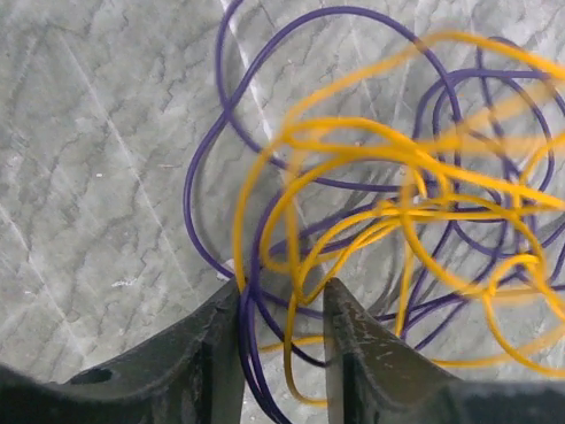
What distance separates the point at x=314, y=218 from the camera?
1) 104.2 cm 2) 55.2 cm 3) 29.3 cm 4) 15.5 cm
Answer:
4) 15.5 cm
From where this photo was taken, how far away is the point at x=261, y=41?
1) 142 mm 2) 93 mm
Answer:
1) 142 mm
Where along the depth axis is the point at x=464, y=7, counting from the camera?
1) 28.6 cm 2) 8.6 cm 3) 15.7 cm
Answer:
3) 15.7 cm
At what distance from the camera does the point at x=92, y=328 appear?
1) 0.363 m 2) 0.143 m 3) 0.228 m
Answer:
2) 0.143 m
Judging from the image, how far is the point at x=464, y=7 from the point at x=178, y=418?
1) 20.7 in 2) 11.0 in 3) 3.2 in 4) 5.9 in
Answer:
4) 5.9 in
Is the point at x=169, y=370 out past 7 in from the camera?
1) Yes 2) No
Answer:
2) No
